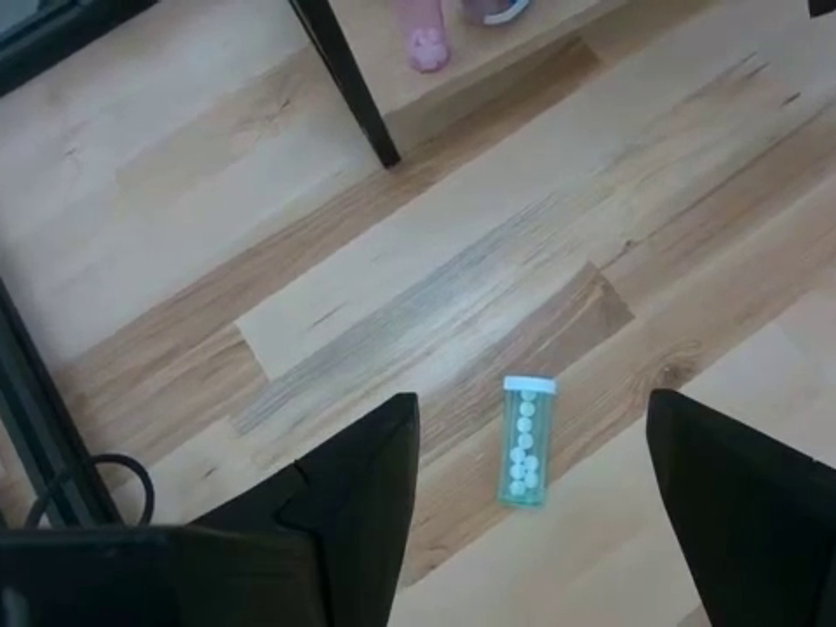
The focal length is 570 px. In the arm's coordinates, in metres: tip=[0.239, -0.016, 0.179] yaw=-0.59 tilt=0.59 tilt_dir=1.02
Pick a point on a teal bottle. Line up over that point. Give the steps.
Teal bottle: pixel (523, 458)
Where the gripper would land: (512, 443)
Offset right in the picture ≈ 0.005 m
Offset up in the picture ≈ -0.007 m
Picture right, in the arm's axes = (cos(yaw), sin(yaw)) = (cos(-0.59), sin(-0.59)) = (0.831, -0.556)
Picture up, in the arm's axes = (-sin(yaw), cos(yaw)) = (0.556, 0.831)
Move = offset right × picture right + offset up × picture up = 0.005 × (0.831, -0.556) + (-0.007) × (0.556, 0.831) = (0.000, -0.009) m
Goal = tip + move = (0.239, -0.016) + (0.000, -0.009) = (0.239, -0.025) m
Distance to move = √(0.000² + (-0.009)²) = 0.009 m
Lined up before moving (within 0.02 m)? 0.009 < 0.02, so yes
